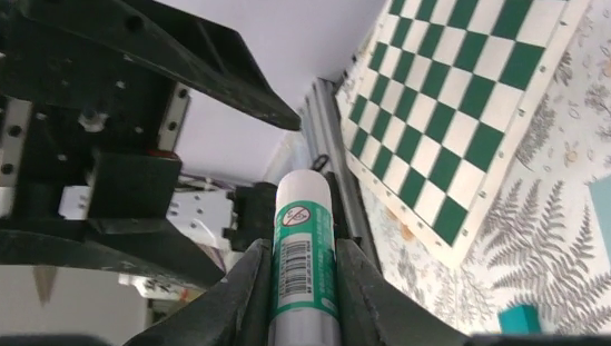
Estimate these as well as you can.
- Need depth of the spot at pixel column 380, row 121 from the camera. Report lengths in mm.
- From the viewpoint of this photo, the spot at pixel column 380, row 121 is 603 mm away.
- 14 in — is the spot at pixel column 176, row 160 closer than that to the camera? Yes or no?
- yes
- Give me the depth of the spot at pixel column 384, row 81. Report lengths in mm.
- From where the picture was taken, the spot at pixel column 384, row 81 is about 612 mm away.
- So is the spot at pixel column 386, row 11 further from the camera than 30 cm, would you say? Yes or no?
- yes
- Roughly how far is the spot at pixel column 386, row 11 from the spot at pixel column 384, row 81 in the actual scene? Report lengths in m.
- The real-world distance between the spot at pixel column 386, row 11 and the spot at pixel column 384, row 81 is approximately 0.108 m.
